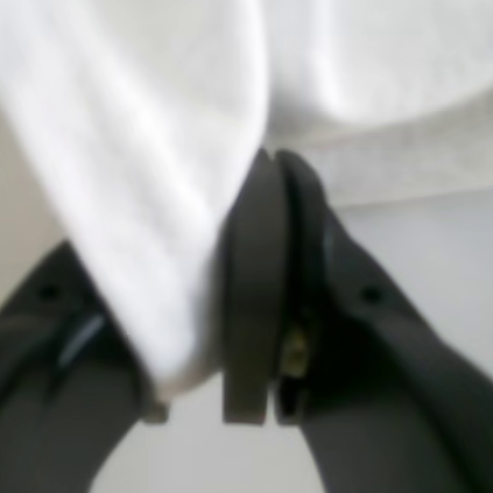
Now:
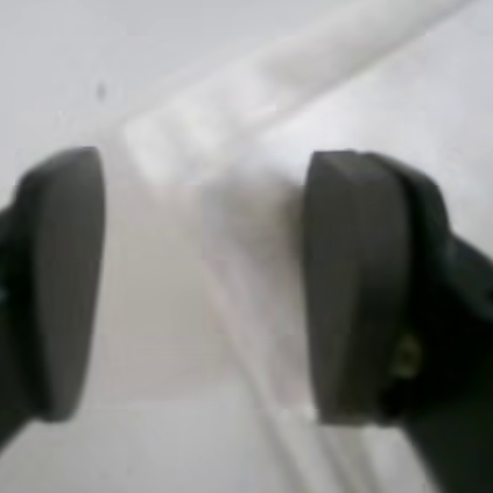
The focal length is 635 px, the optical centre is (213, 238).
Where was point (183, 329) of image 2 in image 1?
out of view
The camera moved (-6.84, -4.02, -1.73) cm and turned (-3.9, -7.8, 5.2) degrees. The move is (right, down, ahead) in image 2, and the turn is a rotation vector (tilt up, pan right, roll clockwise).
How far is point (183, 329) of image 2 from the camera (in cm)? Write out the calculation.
Match in image 1: out of view, so can't triangulate
Estimated depth ~ 16.3 cm
